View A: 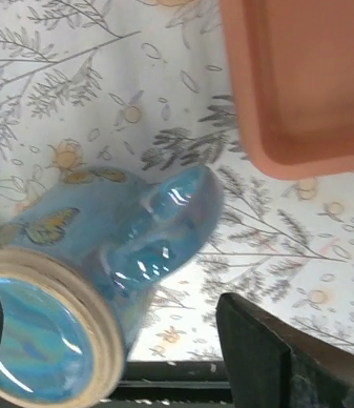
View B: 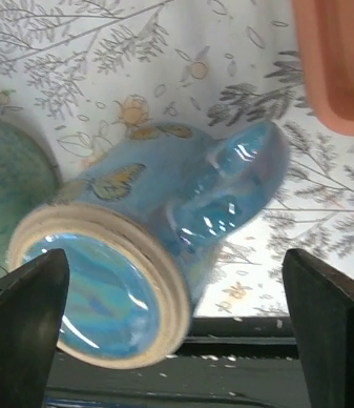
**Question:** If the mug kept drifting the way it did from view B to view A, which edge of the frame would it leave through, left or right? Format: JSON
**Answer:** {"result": "left"}

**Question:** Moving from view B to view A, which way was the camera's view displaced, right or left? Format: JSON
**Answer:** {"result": "right"}

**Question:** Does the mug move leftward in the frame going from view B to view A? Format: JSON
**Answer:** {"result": "yes"}

